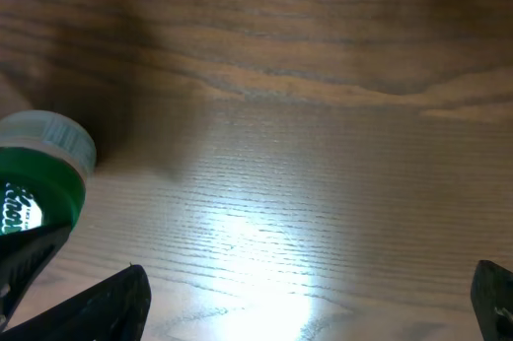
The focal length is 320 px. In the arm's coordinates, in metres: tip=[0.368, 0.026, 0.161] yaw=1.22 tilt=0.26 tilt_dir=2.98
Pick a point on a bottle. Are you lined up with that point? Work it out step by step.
Bottle: pixel (43, 146)
Where the gripper would land: (316, 182)
Offset right in the image ≈ -0.180 m
Offset up in the image ≈ 0.033 m
Image right, in the arm's axes = (cos(yaw), sin(yaw)) = (cos(1.22), sin(1.22)) = (0.344, 0.939)
Image up, in the arm's axes = (-sin(yaw), cos(yaw)) = (-0.939, 0.344)
Move = offset right × image right + offset up × image up = -0.180 × (0.344, 0.939) + 0.033 × (-0.939, 0.344) = (-0.093, -0.158) m
New position = tip + move = (0.368, 0.026) + (-0.093, -0.158) = (0.275, -0.132) m
Distance to move = √((-0.093)² + (-0.158)²) = 0.183 m
Lined up (within 0.02 m)? 0.183 ≥ 0.02, so no
